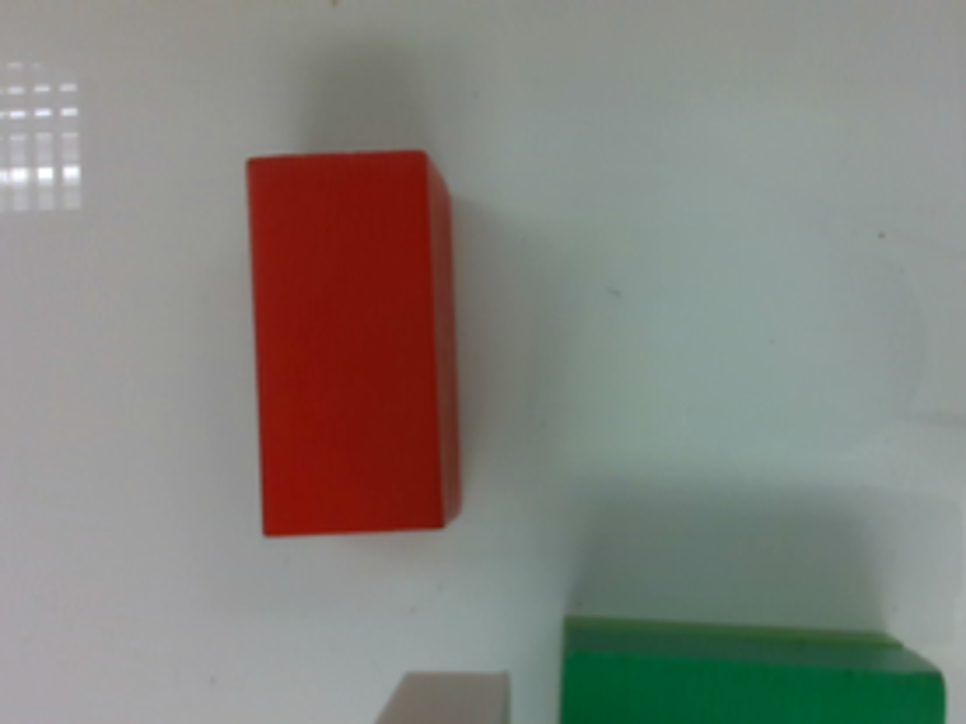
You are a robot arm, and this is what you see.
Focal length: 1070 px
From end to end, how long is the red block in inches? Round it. 2
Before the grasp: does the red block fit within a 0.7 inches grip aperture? No.
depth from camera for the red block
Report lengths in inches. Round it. 7
